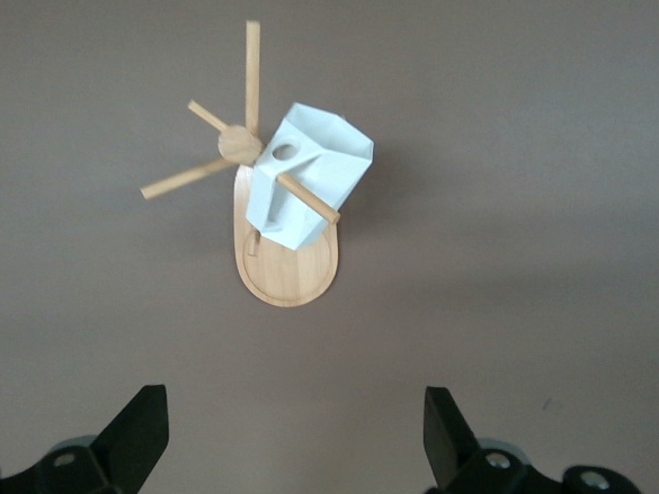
Input: What is the distance between the camera and point <293, 412>?
Output: Roughly 62.8cm
Input: For this image, determine the depth of point <626, 415>.
Output: Roughly 62.4cm
Input: How far does the camera sit from point <404, 71>?
Output: Roughly 56.6cm
Input: At what distance from the camera does point <375, 419> appear?
Output: Roughly 62.8cm
Input: From the camera's viewpoint, is point <446, 319> closer in than point <141, 404>?
Output: No
Input: Range to point <533, 153>?
Output: Roughly 57.9cm
